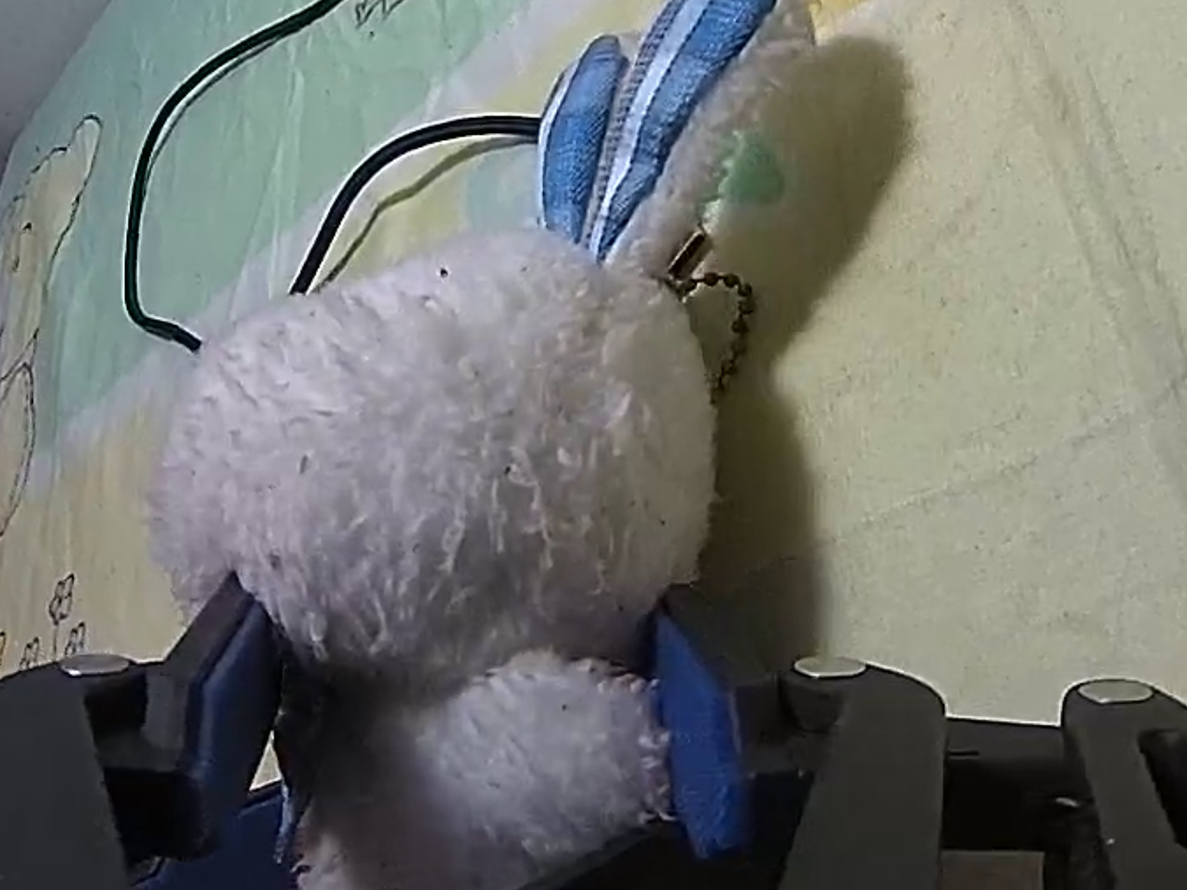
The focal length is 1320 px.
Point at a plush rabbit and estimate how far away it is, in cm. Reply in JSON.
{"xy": [450, 464], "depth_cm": 12.6}
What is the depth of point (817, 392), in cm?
17.6
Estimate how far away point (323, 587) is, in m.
0.124
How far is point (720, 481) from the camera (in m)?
0.185
